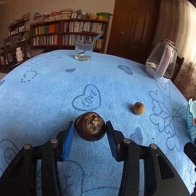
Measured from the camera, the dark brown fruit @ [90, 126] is 10.7 cm away.
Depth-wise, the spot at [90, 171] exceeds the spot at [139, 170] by 5.4 cm.
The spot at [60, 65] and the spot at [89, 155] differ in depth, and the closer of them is the spot at [89, 155].
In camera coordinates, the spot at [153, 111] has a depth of 20.6 cm.
